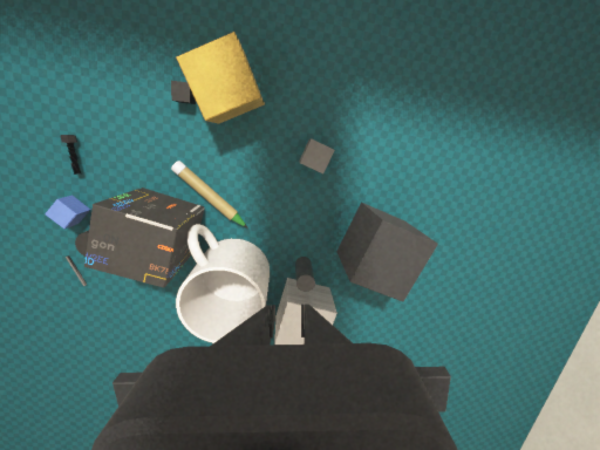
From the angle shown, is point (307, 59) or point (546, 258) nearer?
point (307, 59)

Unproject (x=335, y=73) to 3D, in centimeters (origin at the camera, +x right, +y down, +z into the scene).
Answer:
(3.8, -16.0, 29.5)

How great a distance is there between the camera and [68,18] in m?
0.27

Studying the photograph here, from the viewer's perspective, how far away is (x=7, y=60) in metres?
0.28

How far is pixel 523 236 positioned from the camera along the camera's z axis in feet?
1.18

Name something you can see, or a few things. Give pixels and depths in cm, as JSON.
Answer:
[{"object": "marker", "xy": [206, 192], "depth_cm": 31.3}, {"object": "cylinder", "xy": [305, 274], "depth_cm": 30.6}, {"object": "block", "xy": [293, 311], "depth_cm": 31.1}, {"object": "cube", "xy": [316, 156], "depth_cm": 29.3}, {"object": "box", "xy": [383, 252], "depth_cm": 27.0}, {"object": "mug", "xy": [220, 290], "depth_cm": 35.9}]

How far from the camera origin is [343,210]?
0.34m

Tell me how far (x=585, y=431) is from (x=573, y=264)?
23.8 centimetres

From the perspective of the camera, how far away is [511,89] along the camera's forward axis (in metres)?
0.31

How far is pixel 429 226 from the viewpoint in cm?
35.1

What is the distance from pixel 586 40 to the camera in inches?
11.69

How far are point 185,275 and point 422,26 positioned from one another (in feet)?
1.27

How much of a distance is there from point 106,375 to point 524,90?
2.102 ft

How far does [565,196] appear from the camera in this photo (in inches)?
13.66

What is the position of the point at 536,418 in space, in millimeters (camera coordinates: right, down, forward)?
(387, 318, 458)

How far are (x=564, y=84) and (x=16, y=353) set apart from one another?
75.4cm

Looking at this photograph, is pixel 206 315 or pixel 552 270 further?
pixel 552 270
